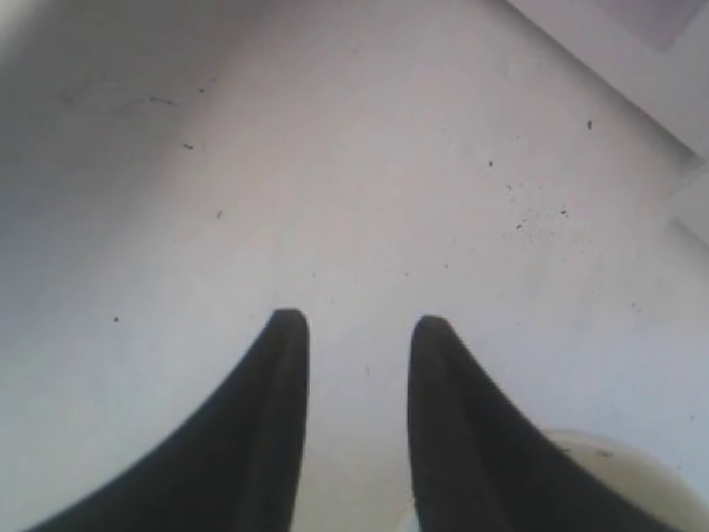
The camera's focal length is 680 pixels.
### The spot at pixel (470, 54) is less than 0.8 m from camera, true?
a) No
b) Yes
b)

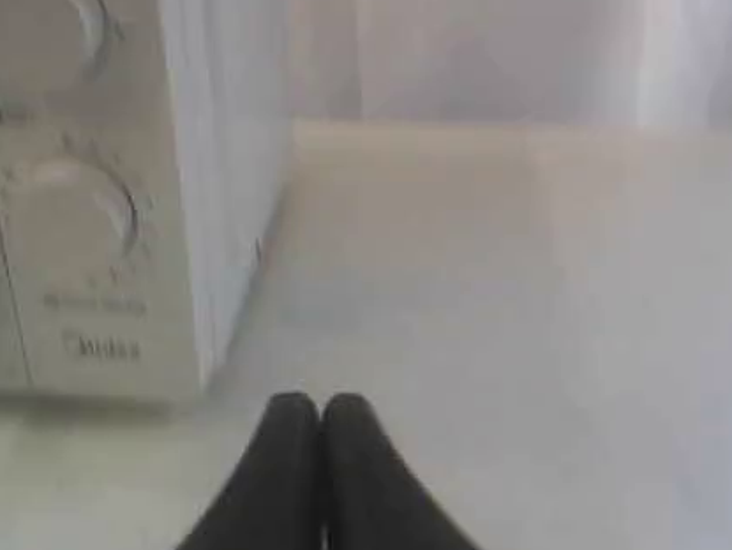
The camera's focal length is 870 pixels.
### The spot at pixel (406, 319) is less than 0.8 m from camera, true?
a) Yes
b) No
a)

